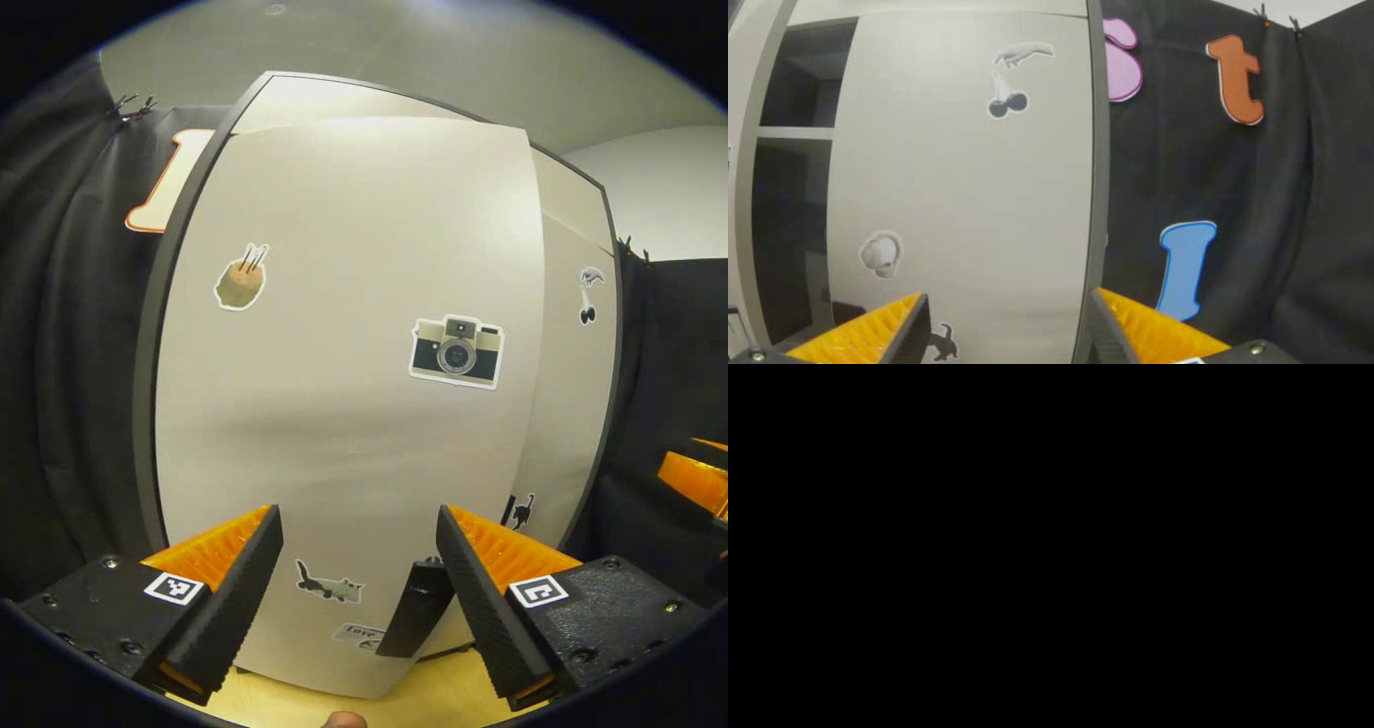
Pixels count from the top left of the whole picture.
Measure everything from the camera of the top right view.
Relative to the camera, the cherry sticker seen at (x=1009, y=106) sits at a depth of 10.8 inches.
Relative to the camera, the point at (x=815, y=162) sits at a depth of 21.4 inches.
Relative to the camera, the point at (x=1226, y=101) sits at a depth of 27.4 inches.
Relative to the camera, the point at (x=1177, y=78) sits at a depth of 27.2 inches.
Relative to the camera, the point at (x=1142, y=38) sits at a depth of 27.0 inches.
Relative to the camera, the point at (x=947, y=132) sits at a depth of 10.3 inches.
